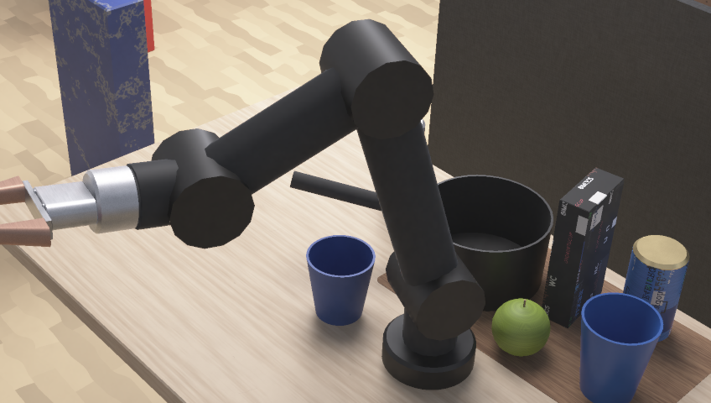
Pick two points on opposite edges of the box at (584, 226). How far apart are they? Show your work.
True size ≈ 19.9 cm
Endpoints: (564, 326), (596, 168)
Apparent size = √((596 - 564)² + (326 - 168)²) = 161 px
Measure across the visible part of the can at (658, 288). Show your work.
True size ≈ 6.5 cm
Endpoints: (626, 280), (680, 294)
Apparent size = √((680 - 626)² + (294 - 280)²) = 56 px
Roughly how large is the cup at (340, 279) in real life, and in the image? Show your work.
True size ≈ 11.0 cm
Endpoints: (340, 235), (340, 325)
Apparent size = 325 - 235 = 90 px
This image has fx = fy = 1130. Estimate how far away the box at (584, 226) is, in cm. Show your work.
Depth = focal length · true size / apparent size = 1130 · 19.9 / 161 = 139.7 cm
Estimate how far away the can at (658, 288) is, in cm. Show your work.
Depth = focal length · true size / apparent size = 1130 · 6.5 / 56 = 131.2 cm
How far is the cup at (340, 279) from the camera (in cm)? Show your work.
Depth = focal length · true size / apparent size = 1130 · 11.0 / 90 = 138.1 cm
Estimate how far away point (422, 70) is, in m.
1.050
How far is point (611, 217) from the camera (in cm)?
137.1
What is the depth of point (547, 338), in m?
1.335
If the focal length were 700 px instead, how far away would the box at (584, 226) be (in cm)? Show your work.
Depth = focal length · true size / apparent size = 700 · 19.9 / 161 = 86.5 cm
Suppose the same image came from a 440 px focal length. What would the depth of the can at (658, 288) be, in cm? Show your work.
Depth = focal length · true size / apparent size = 440 · 6.5 / 56 = 51.1 cm
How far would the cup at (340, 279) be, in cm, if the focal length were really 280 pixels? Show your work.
Depth = focal length · true size / apparent size = 280 · 11.0 / 90 = 34.2 cm
